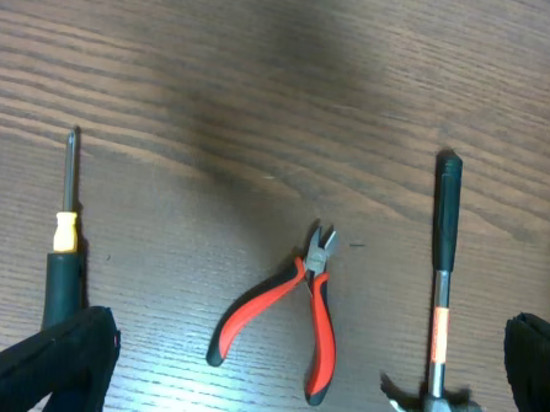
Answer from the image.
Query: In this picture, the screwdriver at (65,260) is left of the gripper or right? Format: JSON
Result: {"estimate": "left"}
